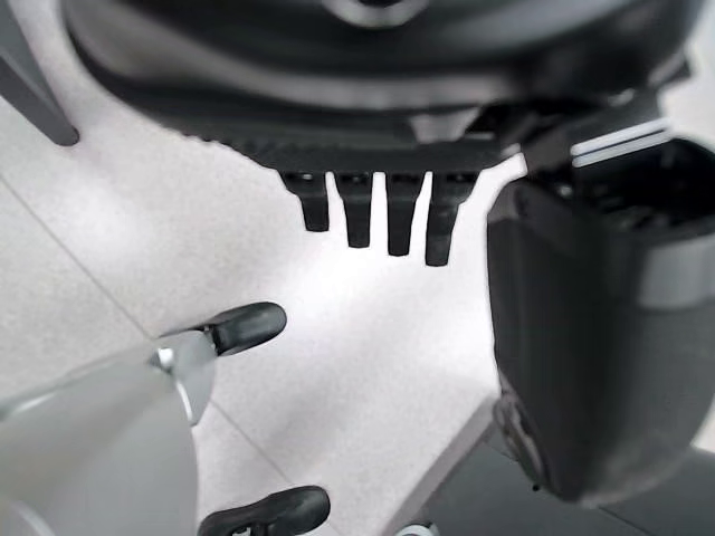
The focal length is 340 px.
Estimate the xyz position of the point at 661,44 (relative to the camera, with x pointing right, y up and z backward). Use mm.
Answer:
(39, 32, -46)

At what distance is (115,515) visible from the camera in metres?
0.17

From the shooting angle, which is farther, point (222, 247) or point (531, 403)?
point (222, 247)

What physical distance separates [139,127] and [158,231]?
0.15m

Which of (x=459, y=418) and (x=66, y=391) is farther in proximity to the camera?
(x=459, y=418)

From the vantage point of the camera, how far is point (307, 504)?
1.729 ft

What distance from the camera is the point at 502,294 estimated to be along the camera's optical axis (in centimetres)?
7.6

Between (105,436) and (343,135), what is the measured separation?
0.23m

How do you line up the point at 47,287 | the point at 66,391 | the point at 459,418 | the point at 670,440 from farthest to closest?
the point at 459,418
the point at 47,287
the point at 66,391
the point at 670,440

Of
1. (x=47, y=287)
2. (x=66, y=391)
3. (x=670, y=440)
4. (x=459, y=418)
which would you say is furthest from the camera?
(x=459, y=418)

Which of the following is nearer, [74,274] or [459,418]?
[74,274]

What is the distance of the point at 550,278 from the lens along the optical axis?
0.212ft

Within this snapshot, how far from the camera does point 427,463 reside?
0.60m

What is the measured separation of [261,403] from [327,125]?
541 millimetres

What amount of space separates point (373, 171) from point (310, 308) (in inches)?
18.87

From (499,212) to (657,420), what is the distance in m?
0.05

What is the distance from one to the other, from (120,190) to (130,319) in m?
0.18

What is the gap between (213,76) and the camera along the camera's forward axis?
0.173ft

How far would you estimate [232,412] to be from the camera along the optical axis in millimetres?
512

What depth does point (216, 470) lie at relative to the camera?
0.50 meters

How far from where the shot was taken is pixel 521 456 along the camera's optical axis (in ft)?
0.30

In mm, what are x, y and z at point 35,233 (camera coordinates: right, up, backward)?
(-459, 60, -458)

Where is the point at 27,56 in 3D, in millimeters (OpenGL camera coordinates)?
(-462, 295, -442)
